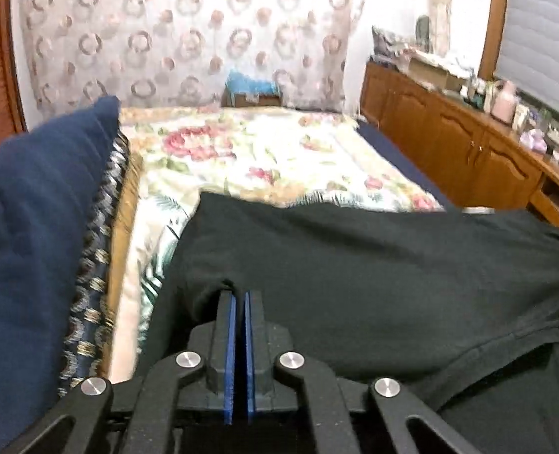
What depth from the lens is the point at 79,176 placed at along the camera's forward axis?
153 mm

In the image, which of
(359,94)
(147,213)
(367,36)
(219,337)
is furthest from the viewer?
(359,94)

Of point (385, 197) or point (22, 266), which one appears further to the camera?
point (385, 197)

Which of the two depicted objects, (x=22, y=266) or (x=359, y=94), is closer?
(x=22, y=266)

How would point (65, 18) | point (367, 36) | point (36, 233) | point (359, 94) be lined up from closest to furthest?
point (36, 233), point (65, 18), point (367, 36), point (359, 94)

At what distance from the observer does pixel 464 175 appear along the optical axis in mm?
1362

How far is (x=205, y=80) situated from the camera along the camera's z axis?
173.0 centimetres

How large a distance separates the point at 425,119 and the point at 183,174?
1.424 m

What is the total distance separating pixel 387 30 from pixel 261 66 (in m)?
1.010

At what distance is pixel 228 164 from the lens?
2.981ft

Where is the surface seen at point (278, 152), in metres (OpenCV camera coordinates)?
(-0.002, -0.250, 1.021)

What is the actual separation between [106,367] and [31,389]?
54 mm

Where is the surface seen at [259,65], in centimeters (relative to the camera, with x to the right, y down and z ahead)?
(-10.5, -102.1, 176.9)

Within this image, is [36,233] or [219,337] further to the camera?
[36,233]

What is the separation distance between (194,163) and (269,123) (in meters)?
0.461

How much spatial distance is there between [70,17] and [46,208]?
75.38 inches

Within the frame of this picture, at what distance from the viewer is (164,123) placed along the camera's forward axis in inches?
43.11

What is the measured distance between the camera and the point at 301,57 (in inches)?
70.71

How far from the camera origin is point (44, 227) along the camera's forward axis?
0.397 feet

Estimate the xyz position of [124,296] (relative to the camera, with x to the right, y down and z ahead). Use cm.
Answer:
(-9.7, 4.5, 17.5)

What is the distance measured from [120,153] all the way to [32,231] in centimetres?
11.6

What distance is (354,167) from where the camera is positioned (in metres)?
1.024

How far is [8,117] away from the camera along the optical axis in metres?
0.674
